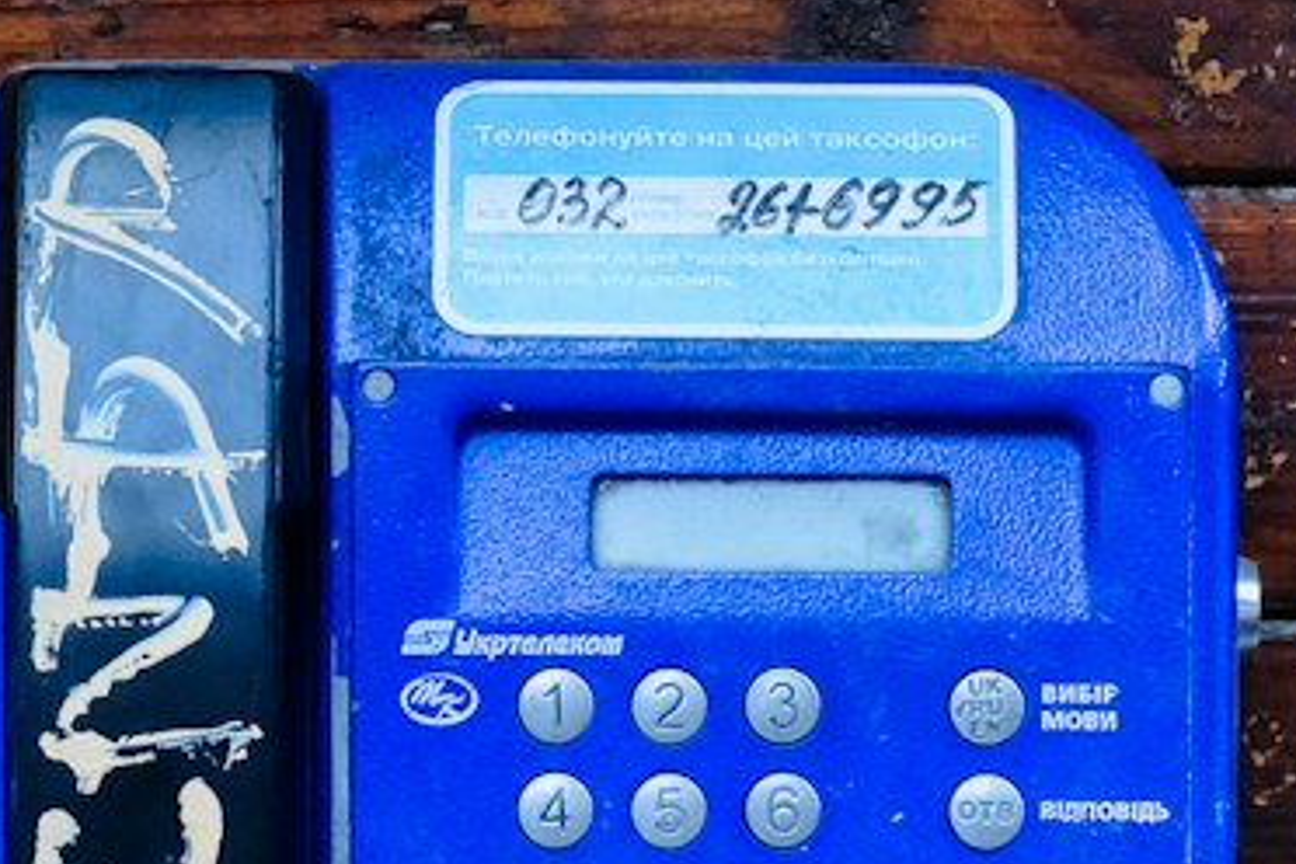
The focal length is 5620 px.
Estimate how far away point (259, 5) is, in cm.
100.3
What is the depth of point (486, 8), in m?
1.00
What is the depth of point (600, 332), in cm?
91.0
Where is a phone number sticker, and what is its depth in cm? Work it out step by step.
Position in the image: (722, 207)
Edge pixels: (437, 207), (1015, 214)
Size in pixels = sqrt((1015 - 437)**2 + (214 - 207)**2) = 578 px
Actual size ~ 9.4 cm
Depth = focal length * actual size / size in pixels = 5620 * 9.4 / 578 = 91.4 cm
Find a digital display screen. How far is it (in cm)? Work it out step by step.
Position in the image: (771, 520)
Edge pixels: (594, 527), (949, 520)
Size in pixels = sqrt((949 - 594)**2 + (527 - 520)**2) = 355 px
Actual size ~ 5.7 cm
Depth = focal length * actual size / size in pixels = 5620 * 5.7 / 355 = 90.2 cm
